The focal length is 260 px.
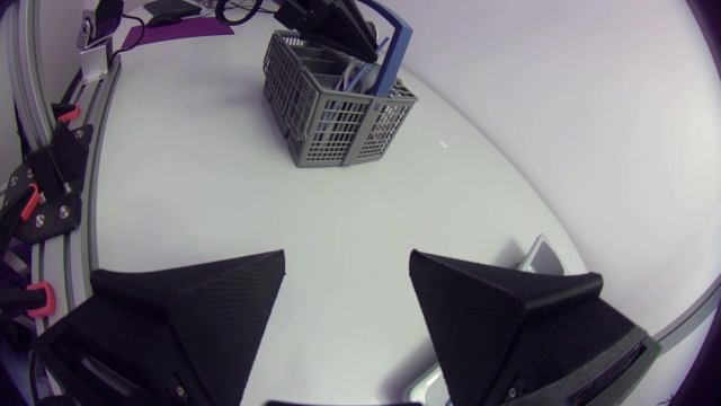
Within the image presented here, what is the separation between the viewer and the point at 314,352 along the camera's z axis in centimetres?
19.1

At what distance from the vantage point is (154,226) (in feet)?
0.673

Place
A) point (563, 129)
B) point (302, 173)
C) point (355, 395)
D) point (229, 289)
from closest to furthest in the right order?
point (229, 289), point (355, 395), point (302, 173), point (563, 129)

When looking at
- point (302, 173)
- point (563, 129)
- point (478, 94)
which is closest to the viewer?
point (302, 173)

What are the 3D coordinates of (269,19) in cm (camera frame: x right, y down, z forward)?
(-31.4, -66.6, 80.6)

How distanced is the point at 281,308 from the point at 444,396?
19.1 cm

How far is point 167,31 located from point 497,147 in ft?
3.525

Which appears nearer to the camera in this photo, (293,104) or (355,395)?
(355,395)

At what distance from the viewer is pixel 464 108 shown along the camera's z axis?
2.410ft

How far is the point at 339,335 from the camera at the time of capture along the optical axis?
209 mm

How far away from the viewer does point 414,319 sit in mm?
243

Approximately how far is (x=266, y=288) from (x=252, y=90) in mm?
423

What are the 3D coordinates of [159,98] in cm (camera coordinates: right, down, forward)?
(-32.2, -15.4, 32.4)

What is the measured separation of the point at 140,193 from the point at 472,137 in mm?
727

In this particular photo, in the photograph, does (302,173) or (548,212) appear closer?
(302,173)

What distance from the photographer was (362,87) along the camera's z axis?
0.287 meters

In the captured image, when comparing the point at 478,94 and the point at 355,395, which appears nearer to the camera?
the point at 355,395

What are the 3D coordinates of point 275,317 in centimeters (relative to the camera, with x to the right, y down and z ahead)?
(-6.6, 11.3, 20.1)

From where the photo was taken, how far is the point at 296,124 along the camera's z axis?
298 mm

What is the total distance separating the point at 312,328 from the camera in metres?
0.206

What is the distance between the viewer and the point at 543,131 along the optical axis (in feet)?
1.828

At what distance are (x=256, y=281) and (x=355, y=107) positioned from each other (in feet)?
0.811

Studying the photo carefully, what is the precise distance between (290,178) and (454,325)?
27.6 cm
